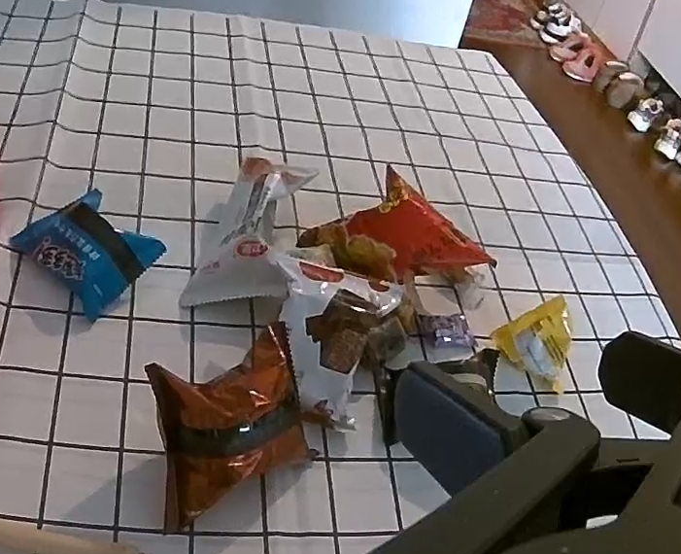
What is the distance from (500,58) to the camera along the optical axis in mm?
2642

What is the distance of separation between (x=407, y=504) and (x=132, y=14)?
55.8cm

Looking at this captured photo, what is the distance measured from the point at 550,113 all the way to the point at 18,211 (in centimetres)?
225.3

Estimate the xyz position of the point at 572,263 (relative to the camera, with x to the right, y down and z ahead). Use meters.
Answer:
(0.196, -0.007, 0.588)

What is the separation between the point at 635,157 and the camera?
238.2 centimetres

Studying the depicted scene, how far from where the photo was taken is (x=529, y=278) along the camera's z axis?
1.835 feet

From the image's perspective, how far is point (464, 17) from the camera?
1.507 m

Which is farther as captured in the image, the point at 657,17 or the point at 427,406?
the point at 657,17

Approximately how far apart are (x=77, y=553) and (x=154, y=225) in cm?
24.6

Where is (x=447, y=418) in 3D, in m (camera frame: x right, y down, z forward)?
(0.019, 0.024, 0.122)

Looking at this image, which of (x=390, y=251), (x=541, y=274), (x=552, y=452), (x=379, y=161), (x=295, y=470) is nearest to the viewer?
(x=552, y=452)

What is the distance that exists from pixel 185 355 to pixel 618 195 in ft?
6.694

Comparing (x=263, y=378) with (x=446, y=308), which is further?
(x=446, y=308)

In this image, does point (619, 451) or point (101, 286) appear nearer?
point (619, 451)

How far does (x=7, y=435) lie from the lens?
13.86 inches

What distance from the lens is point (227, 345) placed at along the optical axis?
17.31 inches

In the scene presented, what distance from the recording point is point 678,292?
6.316ft

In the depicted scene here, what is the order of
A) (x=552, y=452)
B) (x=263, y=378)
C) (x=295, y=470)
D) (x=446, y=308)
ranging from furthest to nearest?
(x=446, y=308), (x=295, y=470), (x=263, y=378), (x=552, y=452)

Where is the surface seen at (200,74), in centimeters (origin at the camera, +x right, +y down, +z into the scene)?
(-12.6, -18.6, 64.0)

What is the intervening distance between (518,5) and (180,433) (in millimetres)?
3106

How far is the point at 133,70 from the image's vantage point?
0.621 metres

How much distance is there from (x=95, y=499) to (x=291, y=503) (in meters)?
0.103

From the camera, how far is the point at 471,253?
47.8cm
